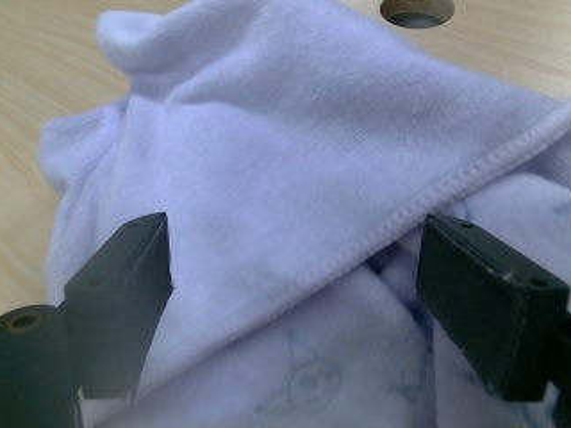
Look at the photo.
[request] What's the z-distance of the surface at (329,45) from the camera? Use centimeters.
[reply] The depth is 16.5 cm.
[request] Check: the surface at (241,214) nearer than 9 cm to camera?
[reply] No.
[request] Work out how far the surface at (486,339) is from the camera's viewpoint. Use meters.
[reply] That's 0.077 m.
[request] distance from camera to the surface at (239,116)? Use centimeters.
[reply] 18.2 cm, roughly.
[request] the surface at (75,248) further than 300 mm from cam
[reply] No.
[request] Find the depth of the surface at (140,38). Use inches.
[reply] Its depth is about 7.6 in.
